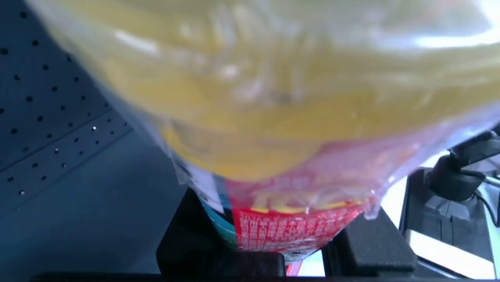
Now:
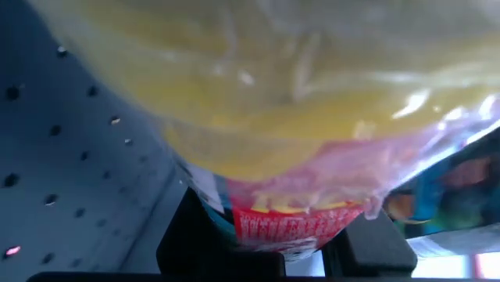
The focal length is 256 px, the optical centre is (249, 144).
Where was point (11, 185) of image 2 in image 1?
[69, 61]
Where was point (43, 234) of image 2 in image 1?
[67, 93]
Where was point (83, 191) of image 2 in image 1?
[88, 88]
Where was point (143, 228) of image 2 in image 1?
[107, 143]
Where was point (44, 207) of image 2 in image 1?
[73, 81]
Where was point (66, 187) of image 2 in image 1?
[83, 79]
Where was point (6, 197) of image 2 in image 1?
[65, 65]
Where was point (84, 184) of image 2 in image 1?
[90, 85]
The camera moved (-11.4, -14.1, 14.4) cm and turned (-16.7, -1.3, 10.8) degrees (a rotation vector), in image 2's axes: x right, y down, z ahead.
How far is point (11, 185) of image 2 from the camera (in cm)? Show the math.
Same point in image 1: (69, 61)
Lens distortion: small
Corrected for the turn = (69, 61) rotated by (16.7, 1.3, -10.8) degrees = (34, 12)
Disparity in y = 12 - 185 = -173 px
Pixels from centre = 12 - 144 = -132 px
Depth = (focal length * move down - pixels from centre * move ahead) / disparity = (256 * (-14.1) - (-132) * 14.4) / (-173) = (-3609.6 - (-1900.8)) / (-173) = -1708.8 / (-173) = 9.9 cm
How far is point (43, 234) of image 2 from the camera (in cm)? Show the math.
Same point in image 1: (67, 93)
Lens distortion: small
Corrected for the turn = (67, 93) rotated by (16.7, 1.3, -10.8) degrees = (47, 49)
Disparity in y = 49 - 234 = -185 px
Pixels from centre = 49 - 144 = -95 px
Depth = (focal length * move down - pixels from centre * move ahead) / disparity = (256 * (-14.1) - (-95) * 14.4) / (-185) = (-3609.6 - (-1368)) / (-185) = -2241.6 / (-185) = 12.1 cm
